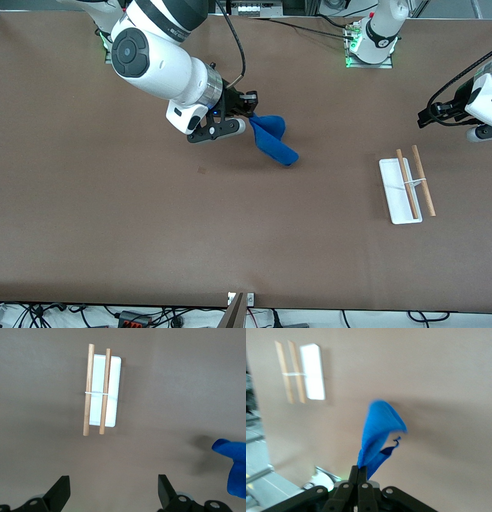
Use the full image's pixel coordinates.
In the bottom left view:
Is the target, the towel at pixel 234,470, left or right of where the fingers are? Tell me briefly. Aligning the TCP with the towel at pixel 234,470 requires a shift to the right.
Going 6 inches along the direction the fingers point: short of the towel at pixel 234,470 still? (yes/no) yes
